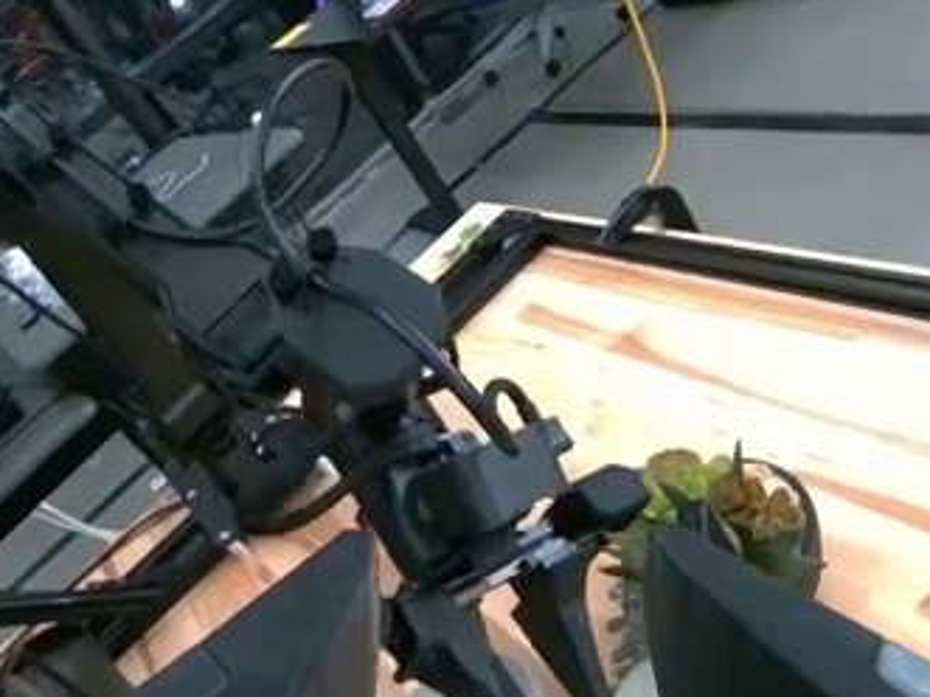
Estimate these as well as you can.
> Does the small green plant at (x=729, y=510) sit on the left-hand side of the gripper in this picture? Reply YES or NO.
NO
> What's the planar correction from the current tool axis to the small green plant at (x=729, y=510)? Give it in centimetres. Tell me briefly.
Go 13.1 centimeters right and 14.6 centimeters down.
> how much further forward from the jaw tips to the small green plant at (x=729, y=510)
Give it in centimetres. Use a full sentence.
The remaining forward travel before the fingers are even with the small green plant at (x=729, y=510) is 30.1 centimeters.
